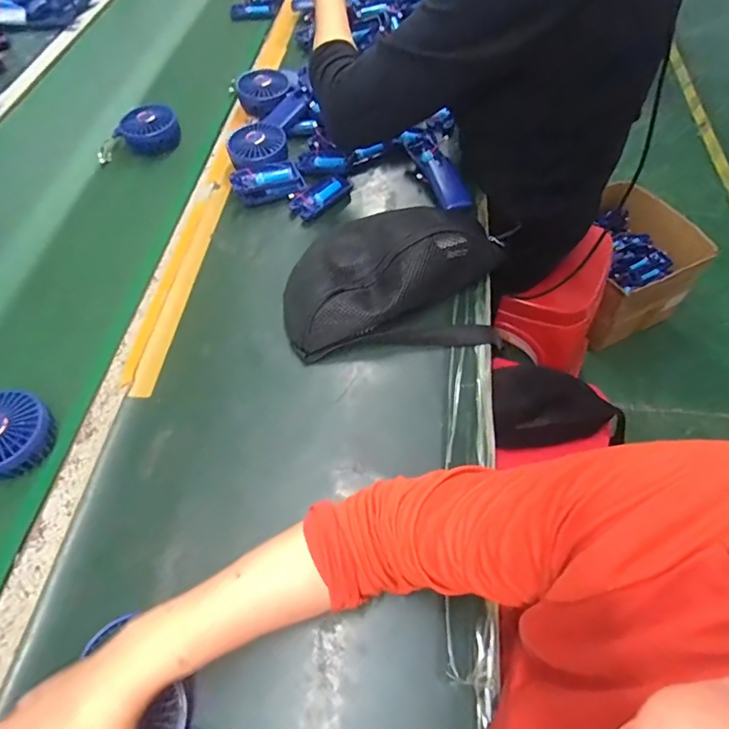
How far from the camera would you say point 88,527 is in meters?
0.452

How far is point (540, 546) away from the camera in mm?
263

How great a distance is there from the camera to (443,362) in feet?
1.792

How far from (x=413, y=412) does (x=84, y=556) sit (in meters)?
0.342

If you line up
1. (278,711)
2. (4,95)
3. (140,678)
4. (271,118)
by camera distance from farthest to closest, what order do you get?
(4,95), (271,118), (278,711), (140,678)

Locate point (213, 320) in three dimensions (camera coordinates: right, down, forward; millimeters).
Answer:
(-180, -52, 577)

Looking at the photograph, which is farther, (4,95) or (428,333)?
(4,95)

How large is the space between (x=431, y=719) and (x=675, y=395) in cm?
140.7

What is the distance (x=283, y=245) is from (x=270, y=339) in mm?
137

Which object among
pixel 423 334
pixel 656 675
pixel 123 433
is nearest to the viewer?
pixel 656 675

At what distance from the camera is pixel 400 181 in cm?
70.6

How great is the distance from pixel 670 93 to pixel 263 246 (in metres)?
1.821

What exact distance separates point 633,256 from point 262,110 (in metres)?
1.053

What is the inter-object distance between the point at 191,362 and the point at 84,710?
1.086ft

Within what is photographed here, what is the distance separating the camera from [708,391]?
4.625 ft

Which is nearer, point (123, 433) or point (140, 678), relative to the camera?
point (140, 678)

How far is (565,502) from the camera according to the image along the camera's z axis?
0.848 feet

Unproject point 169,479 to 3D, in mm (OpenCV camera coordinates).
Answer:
(-197, 116, 489)

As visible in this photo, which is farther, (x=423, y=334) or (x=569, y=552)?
(x=423, y=334)

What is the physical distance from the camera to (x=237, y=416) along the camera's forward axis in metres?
0.531

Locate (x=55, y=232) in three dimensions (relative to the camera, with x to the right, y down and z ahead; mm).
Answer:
(-402, -172, 630)

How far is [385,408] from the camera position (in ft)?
1.774

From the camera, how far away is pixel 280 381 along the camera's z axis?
55.2 cm
